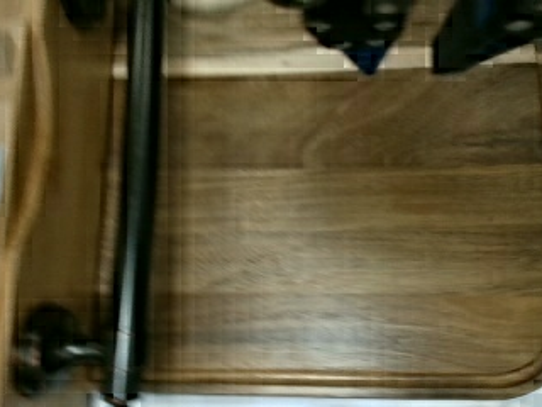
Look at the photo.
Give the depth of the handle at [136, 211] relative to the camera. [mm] That's 298 millimetres.
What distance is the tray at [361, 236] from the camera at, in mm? 348 millimetres.
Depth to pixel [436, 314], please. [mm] Looks like 332 millimetres.
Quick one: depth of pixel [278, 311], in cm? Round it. Looks like 35 centimetres.
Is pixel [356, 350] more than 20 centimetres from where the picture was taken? Yes.
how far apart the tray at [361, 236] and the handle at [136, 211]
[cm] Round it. Straight line: 15 centimetres.
